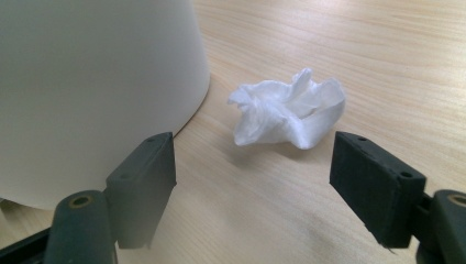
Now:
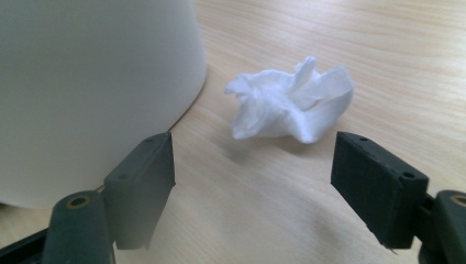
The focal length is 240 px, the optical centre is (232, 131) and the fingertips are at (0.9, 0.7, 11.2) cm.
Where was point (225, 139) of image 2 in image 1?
[228, 145]
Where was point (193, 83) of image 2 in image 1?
[197, 92]
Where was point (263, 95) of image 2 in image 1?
[262, 104]
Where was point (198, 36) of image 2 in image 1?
[201, 46]
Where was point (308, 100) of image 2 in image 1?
[305, 109]
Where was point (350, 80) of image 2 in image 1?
[342, 91]
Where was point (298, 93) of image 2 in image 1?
[295, 102]
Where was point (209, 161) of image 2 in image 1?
[212, 165]
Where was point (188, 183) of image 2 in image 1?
[193, 186]
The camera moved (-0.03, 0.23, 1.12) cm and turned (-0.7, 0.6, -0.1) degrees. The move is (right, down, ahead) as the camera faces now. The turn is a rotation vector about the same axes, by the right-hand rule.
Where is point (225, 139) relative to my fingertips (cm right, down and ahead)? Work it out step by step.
In image 1: (228, 145)
Lens distortion: small
Corrected for the turn = (228, 145) rotated by (0.7, -0.6, 0.1) degrees = (225, 142)
Shift in y = 142 − 139 = 3 px, too small to triangulate
Depth ≈ 17.2 cm
Right of the camera = (x − centre x) × depth ÷ focal length = (225 − 232) × 17.2 ÷ 240 = -0.5 cm
Down from the camera = (y − centre y) × depth ÷ focal length = (139 − 131) × 17.2 ÷ 240 = 0.6 cm
Offset = (right, down, depth) − fingertips = (-0.5, 0.6, 17.2) − (0.9, 0.7, 11.2) = (-1.4, -0.1, 6.0) cm
If I closed now, would that point be between the fingertips? no
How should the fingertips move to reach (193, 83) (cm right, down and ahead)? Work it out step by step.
In image 1: (197, 92)
Lens distortion: small
Corrected for the turn = (197, 92) rotated by (0.7, -0.6, 0.1) degrees = (194, 89)
Shift in y = 89 − 83 = 6 px, too small to triangulate
Depth ≈ 18.5 cm
Right of the camera = (x − centre x) × depth ÷ focal length = (193 − 232) × 18.5 ÷ 240 = -3.0 cm
Down from the camera = (y − centre y) × depth ÷ focal length = (83 − 131) × 18.5 ÷ 240 = -3.7 cm
Offset = (right, down, depth) − fingertips = (-3.0, -3.7, 18.5) − (0.9, 0.7, 11.2) = (-3.9, -4.4, 7.3) cm
If I closed now, would that point be between the fingertips? no
